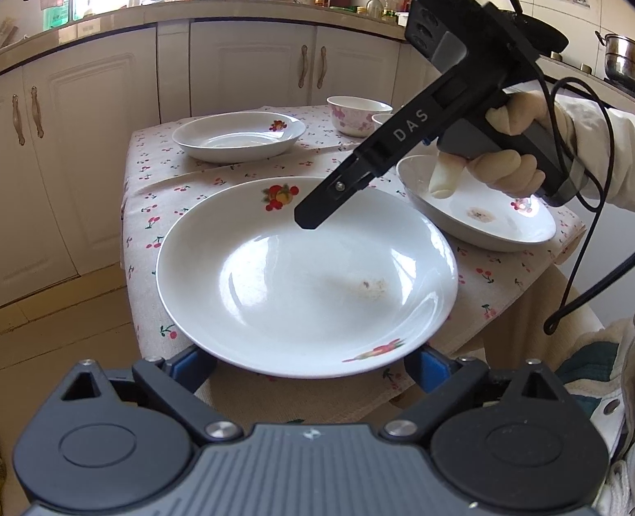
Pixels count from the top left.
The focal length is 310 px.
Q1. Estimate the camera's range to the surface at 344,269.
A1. 0.196m

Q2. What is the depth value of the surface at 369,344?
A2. 0.151m

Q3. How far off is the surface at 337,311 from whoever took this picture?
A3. 0.169m

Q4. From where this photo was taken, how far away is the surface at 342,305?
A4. 0.173m

